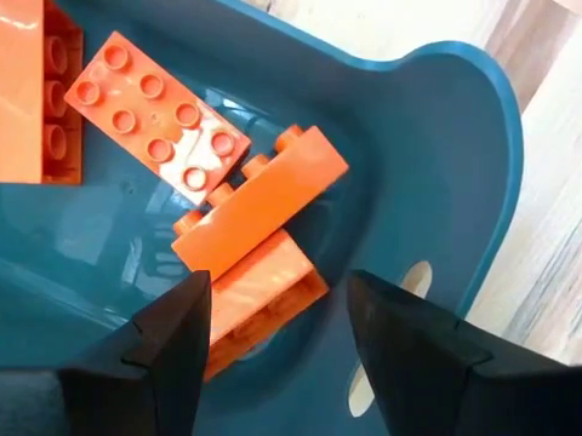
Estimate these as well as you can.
fingers-to-orange studded block seen at (221, 235) vertical offset, gripper frame: up 0.5 cm
approach-axis distance from fingertips to the orange studded block seen at (221, 235): 3.0 cm
the orange studded block seen at (221, 235) L-R distance from jaws: left 1.7 cm
